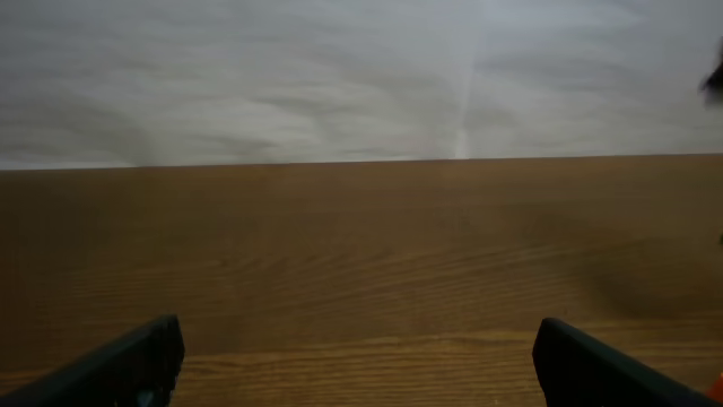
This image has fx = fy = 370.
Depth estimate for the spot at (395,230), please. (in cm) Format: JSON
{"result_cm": 46.4}
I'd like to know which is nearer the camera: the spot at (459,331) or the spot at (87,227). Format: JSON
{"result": "spot at (459,331)"}
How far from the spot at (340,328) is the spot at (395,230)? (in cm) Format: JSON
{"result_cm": 17.2}
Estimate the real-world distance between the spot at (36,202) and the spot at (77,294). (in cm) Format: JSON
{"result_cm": 25.5}
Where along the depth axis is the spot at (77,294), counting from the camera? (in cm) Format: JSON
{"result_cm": 35.8}
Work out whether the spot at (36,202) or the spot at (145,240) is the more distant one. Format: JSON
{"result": "spot at (36,202)"}
